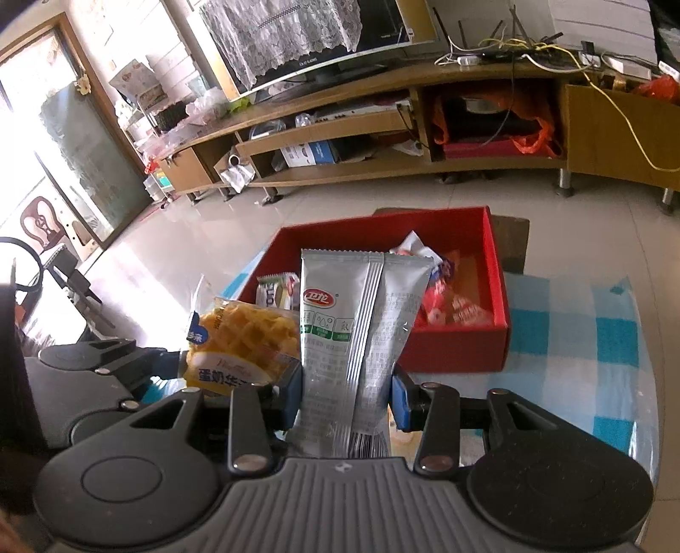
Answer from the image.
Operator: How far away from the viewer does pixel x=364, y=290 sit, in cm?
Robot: About 14.0 centimeters.
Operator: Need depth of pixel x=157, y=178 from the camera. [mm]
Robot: About 1859 millimeters.
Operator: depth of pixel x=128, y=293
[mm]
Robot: About 1321 millimeters.
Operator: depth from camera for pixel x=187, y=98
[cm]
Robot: About 133.2 centimeters.
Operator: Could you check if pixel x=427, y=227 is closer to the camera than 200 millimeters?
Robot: No.
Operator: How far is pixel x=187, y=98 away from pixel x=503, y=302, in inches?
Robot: About 71.8 inches.
